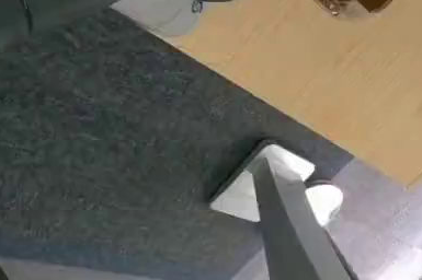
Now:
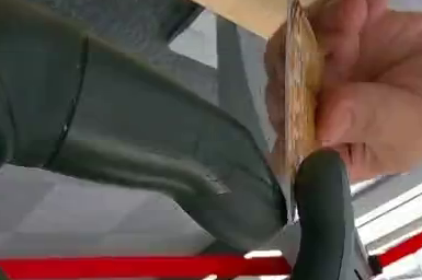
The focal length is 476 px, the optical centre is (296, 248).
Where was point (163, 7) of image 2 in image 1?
[207, 173]
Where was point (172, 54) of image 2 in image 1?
[211, 211]
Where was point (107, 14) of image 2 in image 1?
[160, 185]
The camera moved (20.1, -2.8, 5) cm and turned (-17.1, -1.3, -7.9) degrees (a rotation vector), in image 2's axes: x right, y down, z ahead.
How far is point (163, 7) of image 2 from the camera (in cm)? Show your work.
Same point in image 1: (207, 173)
Lens distortion: small
With the camera's turn undone = (207, 173) rotated by (17.1, 1.3, 7.9) degrees = (232, 4)
Parallax in x = 232 − 163 = 69 px
Pixels from centre = 232 − 296 = -64 px
Depth = (focal length × move right − pixels from centre × move ahead) ÷ parallax = (476 × 20.1 − (-64) × 5) ÷ 69 = (9567.6 − (-320)) ÷ 69 = 9887.6 ÷ 69 = 143.3 cm
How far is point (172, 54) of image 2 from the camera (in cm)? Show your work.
Same point in image 1: (211, 211)
Lens distortion: small
With the camera's turn undone = (211, 211) rotated by (17.1, 1.3, 7.9) degrees = (233, 49)
Parallax in x = 233 − 172 = 61 px
Pixels from centre = 233 − 296 = -63 px
Depth = (focal length × move right − pixels from centre × move ahead) ÷ parallax = (476 × 20.1 − (-63) × 5) ÷ 61 = (9567.6 − (-315)) ÷ 61 = 9882.6 ÷ 61 = 162.0 cm
